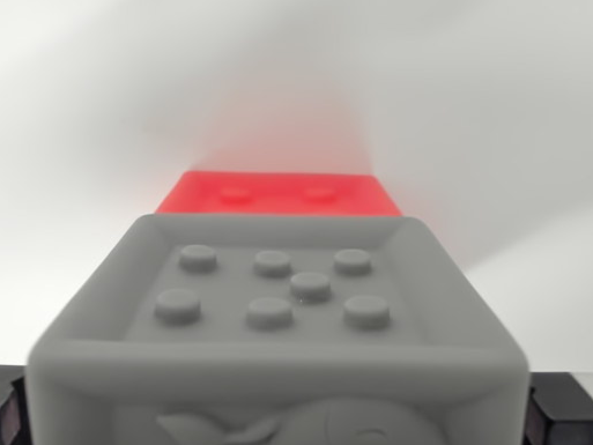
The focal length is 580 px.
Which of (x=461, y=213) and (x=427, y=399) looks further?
(x=461, y=213)

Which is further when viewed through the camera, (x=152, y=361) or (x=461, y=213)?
(x=461, y=213)

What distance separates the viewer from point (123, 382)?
66 millimetres

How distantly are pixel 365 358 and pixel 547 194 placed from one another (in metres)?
0.12

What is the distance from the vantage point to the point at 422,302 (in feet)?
0.27

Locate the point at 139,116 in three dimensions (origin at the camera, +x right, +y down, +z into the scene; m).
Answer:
(-0.044, -0.030, 0.162)

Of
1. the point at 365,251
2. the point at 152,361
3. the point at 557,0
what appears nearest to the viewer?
the point at 152,361

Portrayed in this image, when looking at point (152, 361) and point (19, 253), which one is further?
point (19, 253)

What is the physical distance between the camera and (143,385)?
0.07m

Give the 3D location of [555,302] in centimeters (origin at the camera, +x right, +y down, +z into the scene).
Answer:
(7.8, 2.4, 17.9)

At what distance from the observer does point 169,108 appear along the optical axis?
162 millimetres

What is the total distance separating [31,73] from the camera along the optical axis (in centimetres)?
15.9

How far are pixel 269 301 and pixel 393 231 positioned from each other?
34mm

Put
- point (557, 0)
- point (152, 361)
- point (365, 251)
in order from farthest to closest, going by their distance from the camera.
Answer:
point (557, 0) → point (365, 251) → point (152, 361)

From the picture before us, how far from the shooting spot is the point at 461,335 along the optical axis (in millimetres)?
72

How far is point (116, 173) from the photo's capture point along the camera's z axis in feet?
0.55

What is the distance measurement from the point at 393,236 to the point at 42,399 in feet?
0.20

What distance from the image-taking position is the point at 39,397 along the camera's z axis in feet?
0.22

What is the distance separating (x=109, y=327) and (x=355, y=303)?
0.103ft

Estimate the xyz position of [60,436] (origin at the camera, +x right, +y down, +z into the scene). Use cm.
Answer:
(-2.7, 2.5, 6.8)

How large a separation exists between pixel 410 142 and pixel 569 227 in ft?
0.17

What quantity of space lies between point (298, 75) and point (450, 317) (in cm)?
10.0

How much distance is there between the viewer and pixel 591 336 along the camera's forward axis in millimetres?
182
